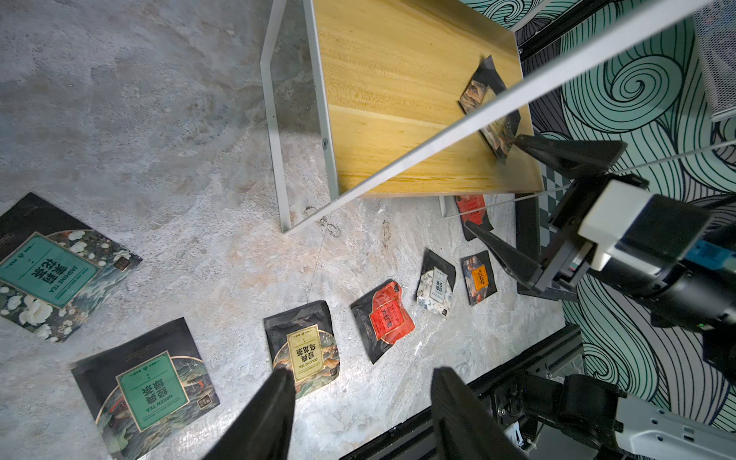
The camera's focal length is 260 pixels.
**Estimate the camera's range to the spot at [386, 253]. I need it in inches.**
around 15.2 inches

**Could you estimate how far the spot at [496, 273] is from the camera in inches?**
around 20.5 inches

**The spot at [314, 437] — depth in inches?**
around 11.7 inches

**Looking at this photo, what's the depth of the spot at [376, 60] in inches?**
around 8.0 inches

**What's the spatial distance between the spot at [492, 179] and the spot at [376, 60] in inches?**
around 6.2 inches

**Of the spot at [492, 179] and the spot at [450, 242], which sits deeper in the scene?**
the spot at [450, 242]

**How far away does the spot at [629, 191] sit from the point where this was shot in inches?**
around 6.4 inches

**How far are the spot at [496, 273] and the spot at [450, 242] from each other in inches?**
around 5.5 inches

